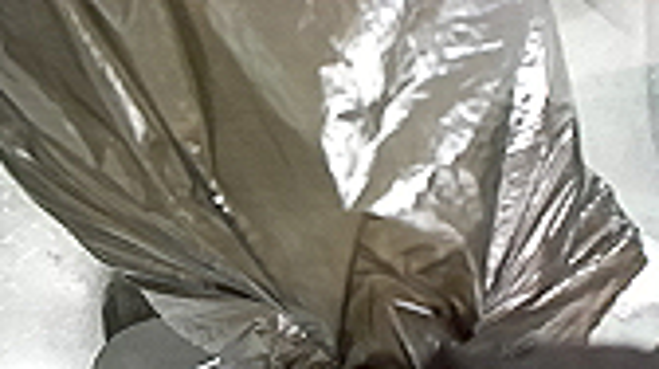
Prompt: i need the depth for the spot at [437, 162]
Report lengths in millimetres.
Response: 130 mm

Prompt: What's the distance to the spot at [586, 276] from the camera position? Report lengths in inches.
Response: 5.6 in

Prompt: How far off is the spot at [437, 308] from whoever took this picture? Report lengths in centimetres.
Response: 13.2 cm

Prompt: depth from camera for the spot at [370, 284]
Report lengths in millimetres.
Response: 131 mm

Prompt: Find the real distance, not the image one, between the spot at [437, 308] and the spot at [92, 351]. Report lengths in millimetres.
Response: 614 mm

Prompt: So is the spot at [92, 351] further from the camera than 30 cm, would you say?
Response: Yes

